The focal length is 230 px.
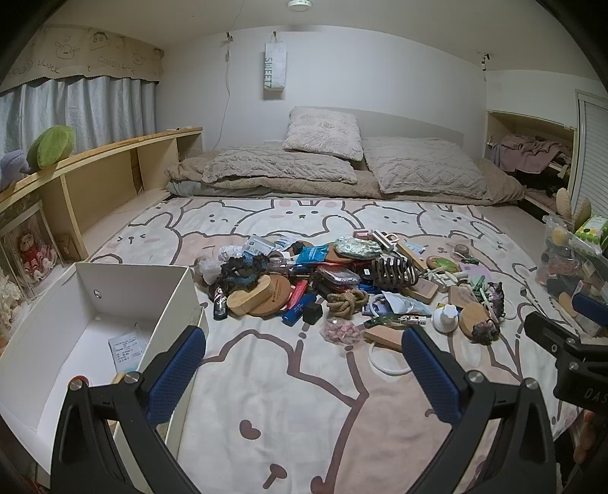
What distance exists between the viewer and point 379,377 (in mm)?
282

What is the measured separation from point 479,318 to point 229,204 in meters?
0.853

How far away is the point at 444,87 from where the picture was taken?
98.1 centimetres

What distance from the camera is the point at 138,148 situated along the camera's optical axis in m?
0.880

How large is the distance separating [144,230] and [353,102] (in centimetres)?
124.4

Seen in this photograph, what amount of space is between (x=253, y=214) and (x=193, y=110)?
953 millimetres

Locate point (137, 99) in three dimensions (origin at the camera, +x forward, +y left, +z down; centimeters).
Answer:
(80.8, 89.9, -88.5)

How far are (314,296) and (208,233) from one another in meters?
0.408

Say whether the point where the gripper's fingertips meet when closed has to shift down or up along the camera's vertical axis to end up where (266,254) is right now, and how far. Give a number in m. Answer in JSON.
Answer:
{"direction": "up", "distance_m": 0.049}

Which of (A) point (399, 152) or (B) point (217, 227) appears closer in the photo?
(B) point (217, 227)

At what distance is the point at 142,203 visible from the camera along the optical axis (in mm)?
816

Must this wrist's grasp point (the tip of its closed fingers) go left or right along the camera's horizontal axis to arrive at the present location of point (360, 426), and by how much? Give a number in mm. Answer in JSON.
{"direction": "right", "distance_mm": 70}

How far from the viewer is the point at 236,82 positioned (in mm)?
1021

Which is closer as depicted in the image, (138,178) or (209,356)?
(209,356)

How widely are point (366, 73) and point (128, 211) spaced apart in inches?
56.01

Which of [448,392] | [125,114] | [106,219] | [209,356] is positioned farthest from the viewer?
[125,114]

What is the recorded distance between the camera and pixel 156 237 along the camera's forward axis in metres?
0.607

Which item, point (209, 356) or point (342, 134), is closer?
point (209, 356)

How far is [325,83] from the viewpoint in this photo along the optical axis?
3.405 feet

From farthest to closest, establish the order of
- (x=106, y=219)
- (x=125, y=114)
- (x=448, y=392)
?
1. (x=125, y=114)
2. (x=106, y=219)
3. (x=448, y=392)

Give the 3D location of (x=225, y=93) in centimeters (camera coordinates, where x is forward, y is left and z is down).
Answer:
(105.3, 44.5, -97.8)

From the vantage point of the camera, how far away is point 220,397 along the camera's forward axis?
0.248 m

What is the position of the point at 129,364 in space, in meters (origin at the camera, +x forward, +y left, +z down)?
(0.244, 0.249, 0.150)

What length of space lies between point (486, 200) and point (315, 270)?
1110 millimetres

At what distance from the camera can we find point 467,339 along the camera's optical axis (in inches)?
12.43

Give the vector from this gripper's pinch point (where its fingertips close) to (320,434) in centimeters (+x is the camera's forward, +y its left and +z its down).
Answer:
(8.3, -2.2, 16.5)

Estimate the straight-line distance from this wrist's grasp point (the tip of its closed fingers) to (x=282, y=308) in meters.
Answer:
0.271
